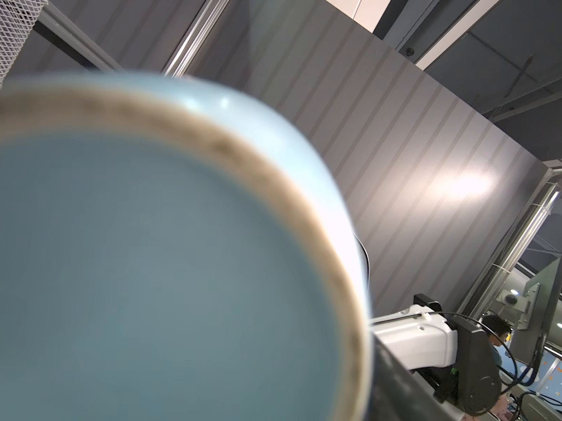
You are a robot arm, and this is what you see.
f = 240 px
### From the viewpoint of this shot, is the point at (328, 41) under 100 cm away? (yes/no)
Yes

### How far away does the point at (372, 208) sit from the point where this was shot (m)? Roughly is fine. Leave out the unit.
0.66

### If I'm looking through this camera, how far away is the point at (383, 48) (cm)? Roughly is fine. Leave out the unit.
65

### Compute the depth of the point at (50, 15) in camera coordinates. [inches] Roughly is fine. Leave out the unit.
13

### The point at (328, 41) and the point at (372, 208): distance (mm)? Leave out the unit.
445

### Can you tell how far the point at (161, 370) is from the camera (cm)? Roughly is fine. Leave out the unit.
5

